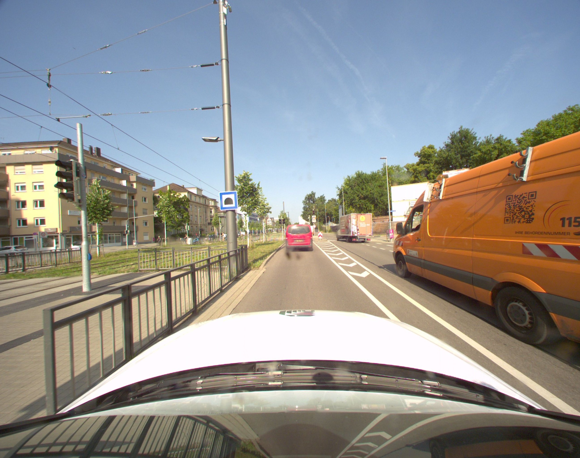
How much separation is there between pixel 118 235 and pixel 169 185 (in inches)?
1427

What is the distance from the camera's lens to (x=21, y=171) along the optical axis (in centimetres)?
3422

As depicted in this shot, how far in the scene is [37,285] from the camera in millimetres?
7312

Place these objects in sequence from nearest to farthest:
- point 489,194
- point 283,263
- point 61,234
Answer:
point 489,194 < point 283,263 < point 61,234

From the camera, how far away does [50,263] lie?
13.5 m

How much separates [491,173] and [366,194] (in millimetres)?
52021

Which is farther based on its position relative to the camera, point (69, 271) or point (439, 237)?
point (69, 271)

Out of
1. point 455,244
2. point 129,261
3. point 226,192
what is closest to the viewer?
point 455,244

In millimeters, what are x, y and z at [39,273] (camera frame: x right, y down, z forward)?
(-12262, 2165, 10472)

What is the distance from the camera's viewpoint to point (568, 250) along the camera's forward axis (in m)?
2.30

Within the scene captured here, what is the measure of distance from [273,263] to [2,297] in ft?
26.2

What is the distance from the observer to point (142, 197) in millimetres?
50360

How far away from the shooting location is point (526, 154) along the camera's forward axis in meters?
2.87

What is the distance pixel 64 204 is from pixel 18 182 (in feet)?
24.8

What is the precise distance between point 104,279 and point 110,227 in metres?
44.1

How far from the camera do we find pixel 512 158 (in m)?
3.08

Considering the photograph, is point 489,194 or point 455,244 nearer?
point 489,194

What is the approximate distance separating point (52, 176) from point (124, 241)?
54.7 feet

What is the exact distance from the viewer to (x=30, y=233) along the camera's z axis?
3410cm

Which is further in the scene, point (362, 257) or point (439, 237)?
point (362, 257)

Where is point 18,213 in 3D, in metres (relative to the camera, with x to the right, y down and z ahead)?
(-43.35, -2.17, 34.10)

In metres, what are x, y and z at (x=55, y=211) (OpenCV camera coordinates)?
(-37.40, -2.46, 33.99)

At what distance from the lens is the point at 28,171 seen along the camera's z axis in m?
34.1
